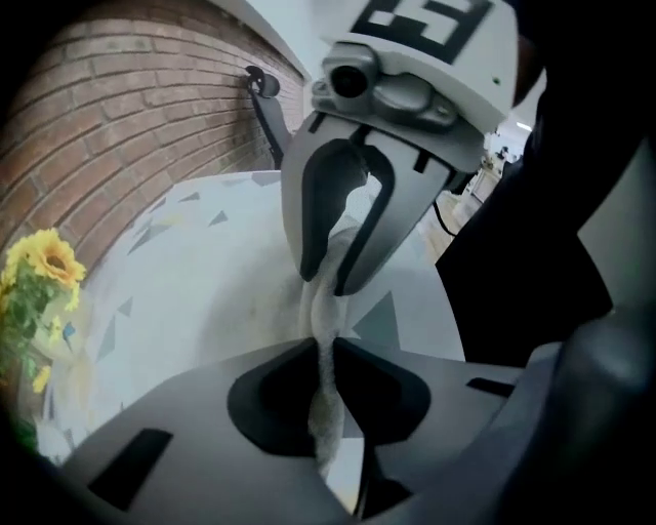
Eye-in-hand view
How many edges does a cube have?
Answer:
12 edges
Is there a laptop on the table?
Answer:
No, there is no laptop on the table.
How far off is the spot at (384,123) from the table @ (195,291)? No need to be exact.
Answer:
22 cm
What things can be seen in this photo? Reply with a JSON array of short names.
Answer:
["robot grippers", "white cloth", "table with triangle pattern", "yellow flowers", "brick wall", "black chair"]
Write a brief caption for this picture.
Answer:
Two grippers holding a twisted cloth
